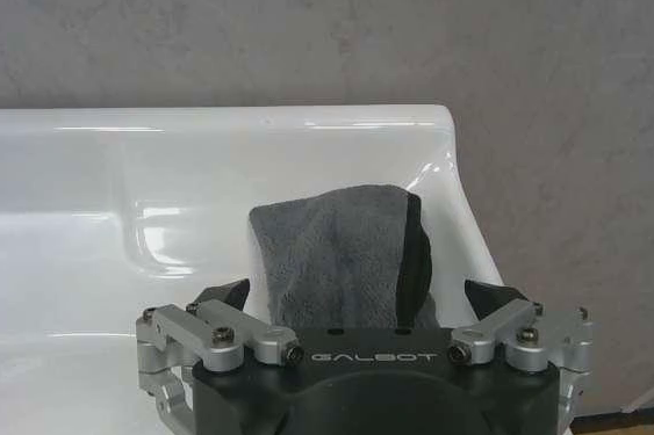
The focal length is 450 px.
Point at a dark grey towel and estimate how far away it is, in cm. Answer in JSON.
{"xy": [345, 251], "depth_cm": 22.1}
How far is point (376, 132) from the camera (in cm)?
29.5
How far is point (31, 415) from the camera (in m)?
0.237
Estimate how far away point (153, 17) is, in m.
0.256
